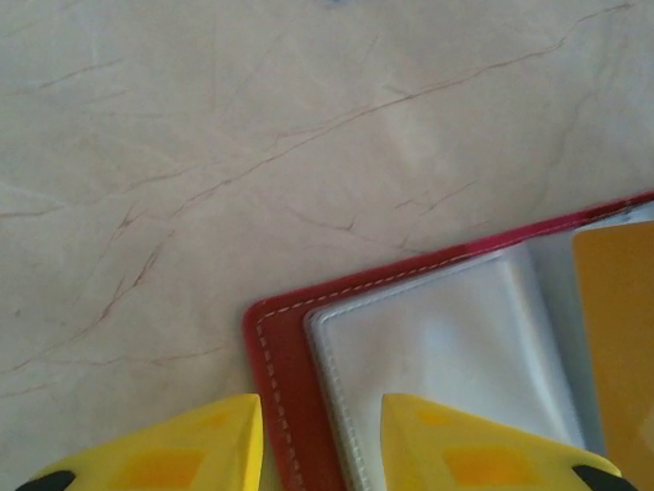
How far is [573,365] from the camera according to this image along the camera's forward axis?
13.5 cm

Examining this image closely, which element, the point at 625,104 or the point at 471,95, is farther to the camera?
the point at 625,104

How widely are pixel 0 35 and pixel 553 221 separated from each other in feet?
0.467

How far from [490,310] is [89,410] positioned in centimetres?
9.7

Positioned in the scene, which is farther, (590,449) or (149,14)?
(590,449)

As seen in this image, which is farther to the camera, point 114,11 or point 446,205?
point 446,205

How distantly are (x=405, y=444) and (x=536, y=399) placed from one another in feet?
0.244

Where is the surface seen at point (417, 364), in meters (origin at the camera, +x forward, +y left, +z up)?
(0.119, -0.022, -0.029)

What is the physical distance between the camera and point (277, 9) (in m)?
0.115

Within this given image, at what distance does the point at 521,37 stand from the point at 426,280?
0.081 metres

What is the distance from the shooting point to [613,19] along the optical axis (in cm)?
15.9

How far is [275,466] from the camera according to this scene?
0.105 m

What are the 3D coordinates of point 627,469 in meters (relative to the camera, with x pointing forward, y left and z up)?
(0.112, -0.069, -0.051)

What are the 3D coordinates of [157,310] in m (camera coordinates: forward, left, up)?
(0.099, 0.035, -0.013)

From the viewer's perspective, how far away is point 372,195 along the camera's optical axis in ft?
0.392

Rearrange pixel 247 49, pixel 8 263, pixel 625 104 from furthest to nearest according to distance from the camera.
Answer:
pixel 625 104 → pixel 247 49 → pixel 8 263

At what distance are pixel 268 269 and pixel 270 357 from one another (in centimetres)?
1.9

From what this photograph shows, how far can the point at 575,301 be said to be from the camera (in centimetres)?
13.9

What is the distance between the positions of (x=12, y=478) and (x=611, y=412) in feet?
0.412

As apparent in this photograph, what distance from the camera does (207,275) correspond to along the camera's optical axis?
0.103m

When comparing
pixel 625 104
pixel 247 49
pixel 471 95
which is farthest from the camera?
pixel 625 104

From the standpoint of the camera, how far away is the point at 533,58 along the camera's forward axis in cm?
14.4

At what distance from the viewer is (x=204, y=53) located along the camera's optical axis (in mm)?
107
